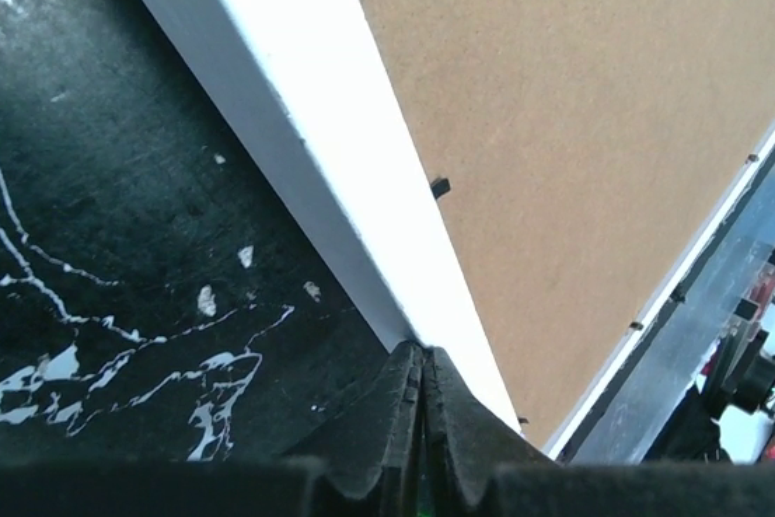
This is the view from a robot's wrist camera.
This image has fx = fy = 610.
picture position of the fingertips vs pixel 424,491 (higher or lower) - higher
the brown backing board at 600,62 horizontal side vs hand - right
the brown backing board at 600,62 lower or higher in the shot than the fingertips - higher
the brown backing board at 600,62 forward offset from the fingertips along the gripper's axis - 7 centimeters
